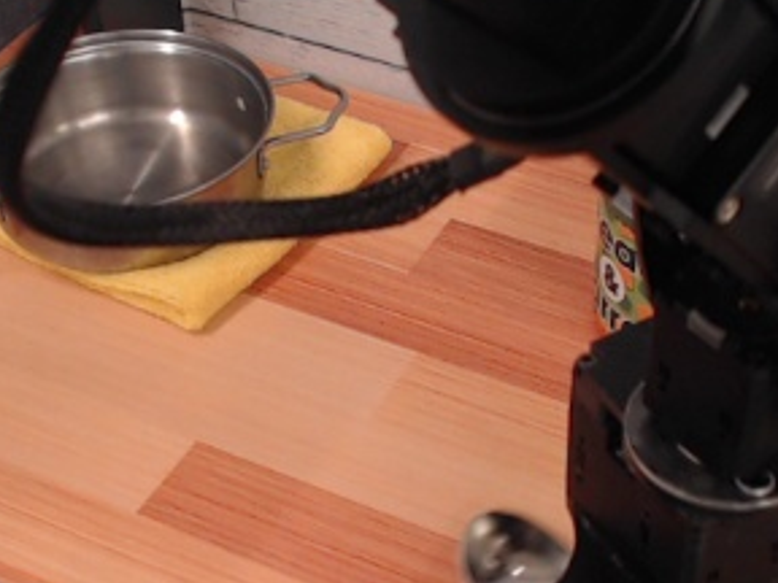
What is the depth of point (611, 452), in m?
0.34
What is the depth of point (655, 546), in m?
0.34
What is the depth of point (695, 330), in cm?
29.9
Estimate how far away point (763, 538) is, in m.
0.34
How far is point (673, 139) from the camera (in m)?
0.23
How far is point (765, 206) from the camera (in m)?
0.25
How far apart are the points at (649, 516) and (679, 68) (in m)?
0.15
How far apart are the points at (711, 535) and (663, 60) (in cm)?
14.2
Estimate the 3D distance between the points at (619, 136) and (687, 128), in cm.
2.9
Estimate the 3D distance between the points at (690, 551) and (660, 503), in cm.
1.1
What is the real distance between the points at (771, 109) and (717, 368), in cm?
6.8
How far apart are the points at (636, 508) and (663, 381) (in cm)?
3.8
